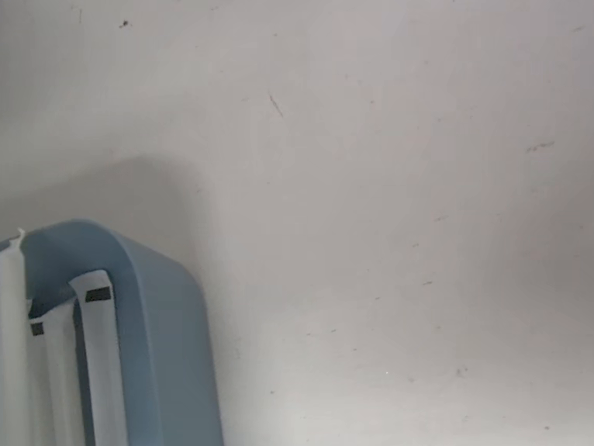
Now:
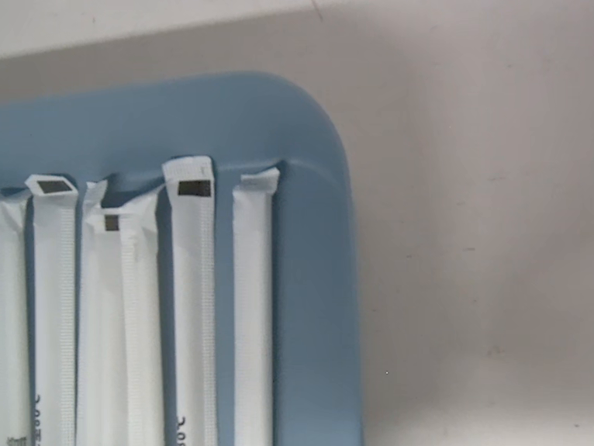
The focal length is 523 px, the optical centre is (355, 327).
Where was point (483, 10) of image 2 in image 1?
[408, 80]
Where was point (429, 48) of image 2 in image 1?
[368, 120]
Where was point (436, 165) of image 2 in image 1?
[387, 216]
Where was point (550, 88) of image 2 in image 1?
[475, 132]
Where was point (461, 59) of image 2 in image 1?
[395, 124]
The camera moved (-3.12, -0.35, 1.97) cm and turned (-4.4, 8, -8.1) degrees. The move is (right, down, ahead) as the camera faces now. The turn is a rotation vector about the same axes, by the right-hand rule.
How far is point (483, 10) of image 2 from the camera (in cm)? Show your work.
In image 1: (408, 80)
Lens distortion: small, but non-square pixels can throw off triangulation
Estimated depth: about 15.0 cm
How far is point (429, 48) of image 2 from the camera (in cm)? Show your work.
In image 1: (368, 120)
Lens distortion: small, but non-square pixels can throw off triangulation
Estimated depth: about 15.2 cm
